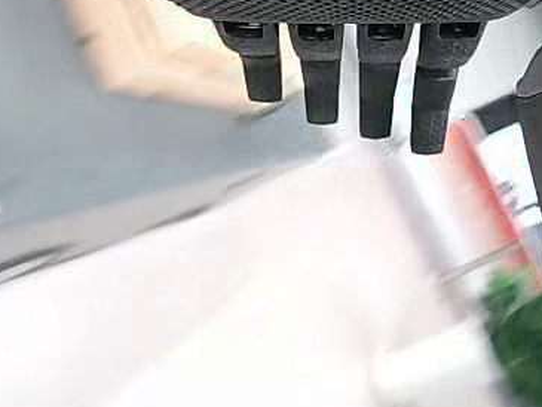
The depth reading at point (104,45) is 56 cm.
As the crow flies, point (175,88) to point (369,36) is 53 cm.
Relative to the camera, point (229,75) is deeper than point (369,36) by 50 cm.
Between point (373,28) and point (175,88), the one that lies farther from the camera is point (175,88).
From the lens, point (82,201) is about 48 cm away.
